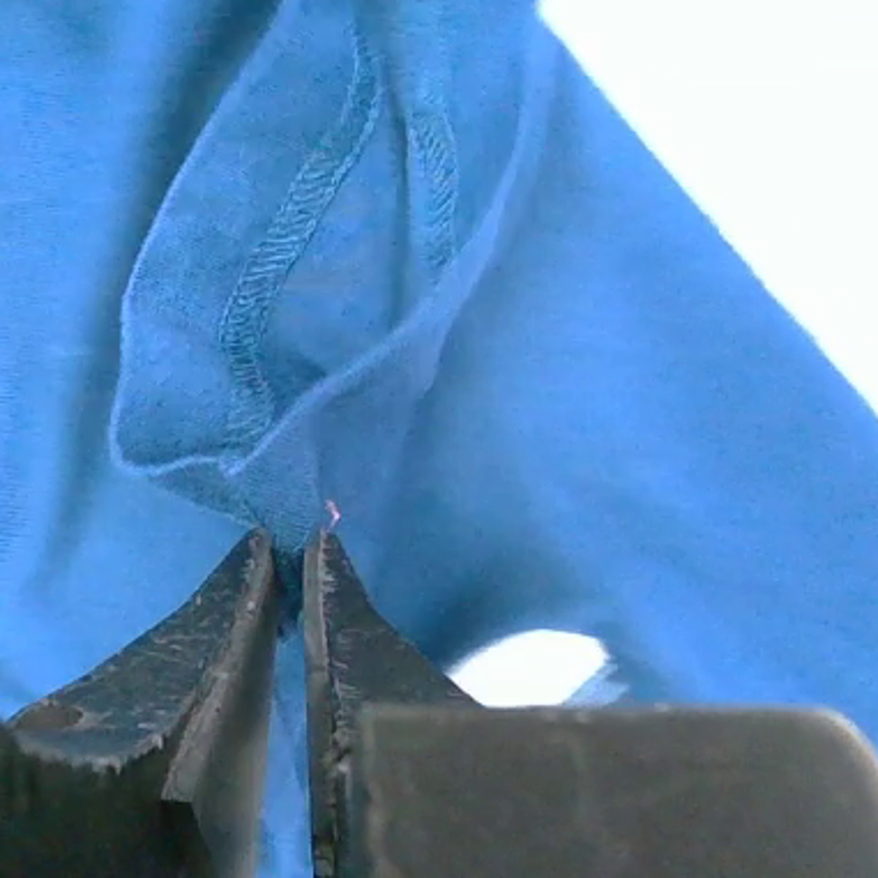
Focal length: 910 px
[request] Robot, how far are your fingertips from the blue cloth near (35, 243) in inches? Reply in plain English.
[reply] About 2.9 inches.
